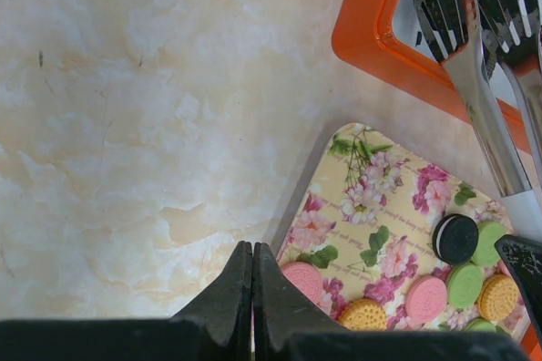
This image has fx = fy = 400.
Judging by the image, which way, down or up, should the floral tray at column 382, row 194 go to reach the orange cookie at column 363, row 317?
Down

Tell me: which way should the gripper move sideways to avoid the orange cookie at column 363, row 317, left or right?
Left

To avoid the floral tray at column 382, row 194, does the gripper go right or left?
Left

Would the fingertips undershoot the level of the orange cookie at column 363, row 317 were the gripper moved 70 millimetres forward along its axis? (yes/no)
No

